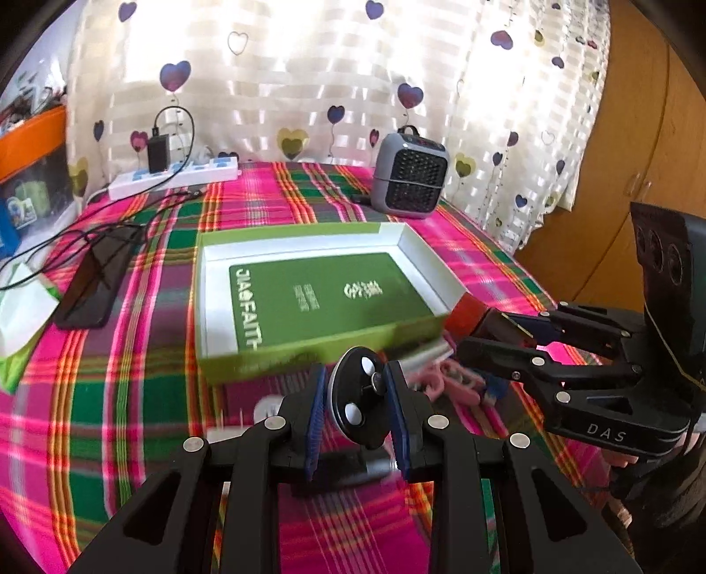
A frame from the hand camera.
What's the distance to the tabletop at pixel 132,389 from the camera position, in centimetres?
14.4 cm
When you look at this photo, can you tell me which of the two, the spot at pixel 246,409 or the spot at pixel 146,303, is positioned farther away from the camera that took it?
the spot at pixel 146,303
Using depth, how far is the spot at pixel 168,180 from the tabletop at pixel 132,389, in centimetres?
37.7 cm
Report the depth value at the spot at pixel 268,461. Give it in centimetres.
6.3 cm
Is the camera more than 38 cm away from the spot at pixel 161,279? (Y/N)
N
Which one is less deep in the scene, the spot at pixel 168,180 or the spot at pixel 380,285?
the spot at pixel 380,285
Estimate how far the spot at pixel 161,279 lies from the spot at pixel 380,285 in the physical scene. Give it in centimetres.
22.7 cm
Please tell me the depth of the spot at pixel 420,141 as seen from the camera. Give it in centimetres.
34.2 cm
